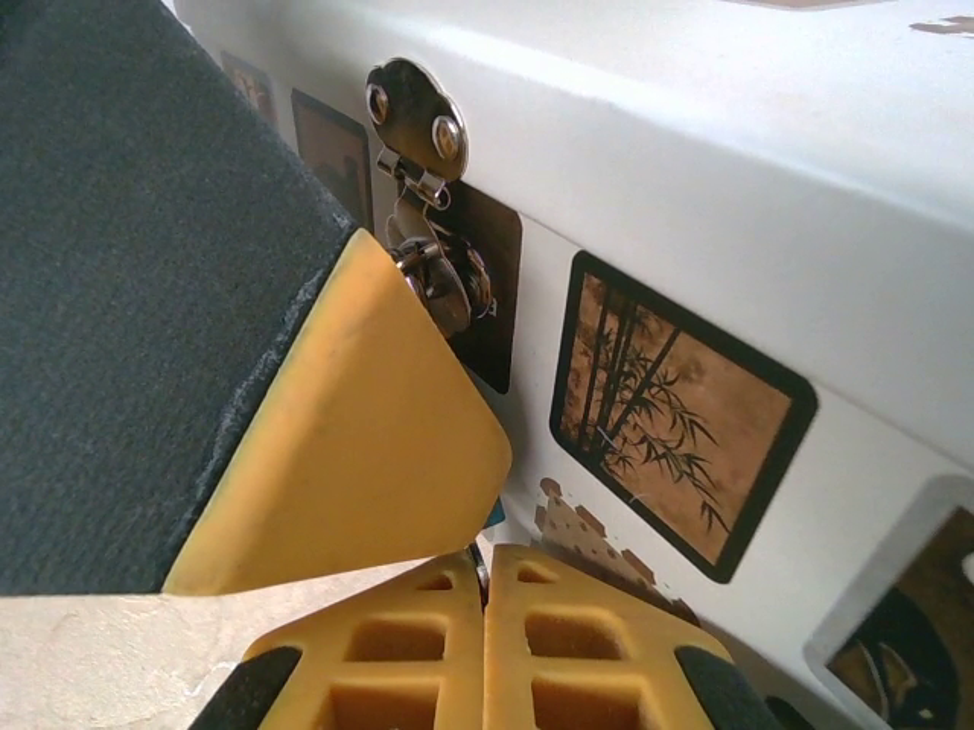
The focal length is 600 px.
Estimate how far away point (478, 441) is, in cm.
7.3
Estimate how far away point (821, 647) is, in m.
0.058
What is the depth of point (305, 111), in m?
0.091
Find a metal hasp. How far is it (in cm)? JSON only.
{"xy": [417, 122], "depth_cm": 7.0}
